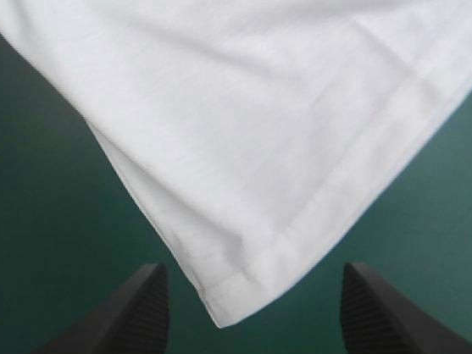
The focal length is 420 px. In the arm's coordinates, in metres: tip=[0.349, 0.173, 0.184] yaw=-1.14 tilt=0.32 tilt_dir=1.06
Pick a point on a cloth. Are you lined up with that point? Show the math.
Cloth: at (253, 122)
Where the gripper would land: (285, 227)
Offset right in the image ≈ -0.018 m
Offset up in the image ≈ 0.054 m
Image right, in the arm's axes = (cos(yaw), sin(yaw)) = (cos(-1.14), sin(-1.14)) = (0.418, -0.909)
Image up, in the arm's axes = (-sin(yaw), cos(yaw)) = (0.909, 0.418)
Move = offset right × image right + offset up × image up = -0.018 × (0.418, -0.909) + 0.054 × (0.909, 0.418) = (0.042, 0.039) m
Goal = tip + move = (0.349, 0.173) + (0.042, 0.039) = (0.391, 0.212) m
Length of the move = √(0.042² + 0.039²) = 0.057 m
Lined up (within 0.02 m)? 0.057 ≥ 0.02, so no
